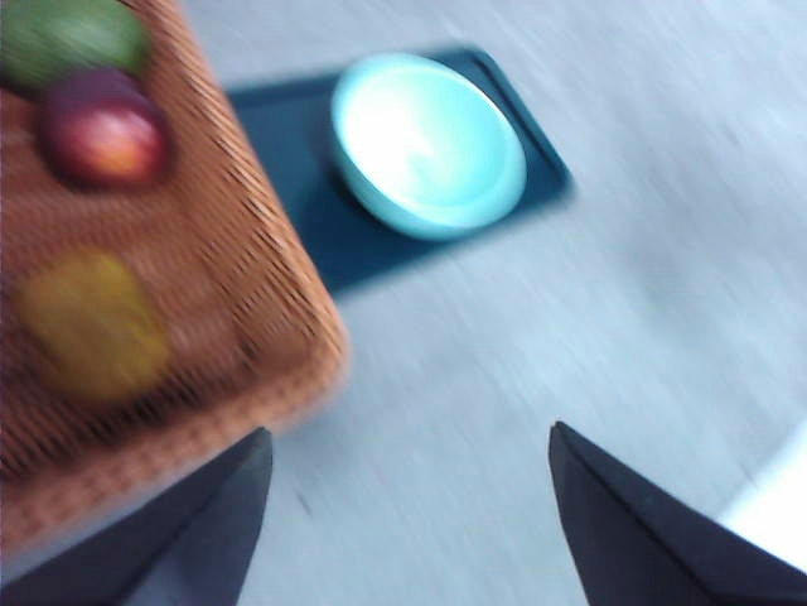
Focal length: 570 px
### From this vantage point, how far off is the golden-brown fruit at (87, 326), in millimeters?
244

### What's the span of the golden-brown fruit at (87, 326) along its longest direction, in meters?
0.07

